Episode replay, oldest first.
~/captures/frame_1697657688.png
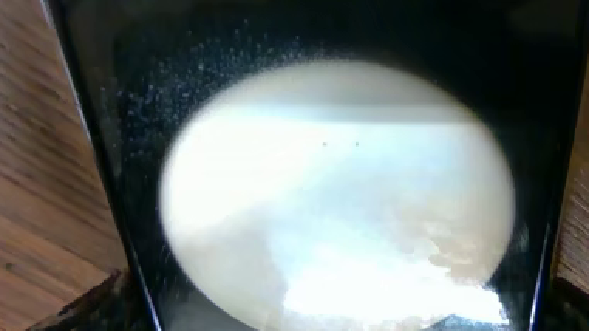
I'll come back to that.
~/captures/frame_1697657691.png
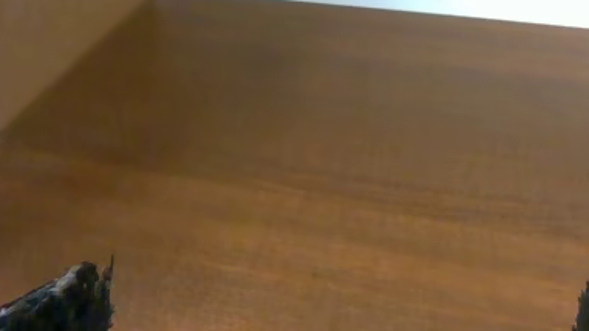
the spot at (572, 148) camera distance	539 millimetres.
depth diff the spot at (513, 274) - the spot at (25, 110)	-244 millimetres.
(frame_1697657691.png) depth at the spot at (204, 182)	558 millimetres.
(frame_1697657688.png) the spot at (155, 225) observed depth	89 millimetres.
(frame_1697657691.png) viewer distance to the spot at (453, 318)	418 millimetres.
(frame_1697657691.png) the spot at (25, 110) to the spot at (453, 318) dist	581 millimetres.
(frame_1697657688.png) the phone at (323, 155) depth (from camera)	78 millimetres.
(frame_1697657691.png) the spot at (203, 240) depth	504 millimetres.
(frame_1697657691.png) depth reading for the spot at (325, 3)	829 millimetres.
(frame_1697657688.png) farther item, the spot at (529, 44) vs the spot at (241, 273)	The spot at (241, 273).
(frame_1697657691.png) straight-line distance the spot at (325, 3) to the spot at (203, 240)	493 millimetres.
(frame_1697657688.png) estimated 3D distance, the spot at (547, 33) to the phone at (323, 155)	37 millimetres.
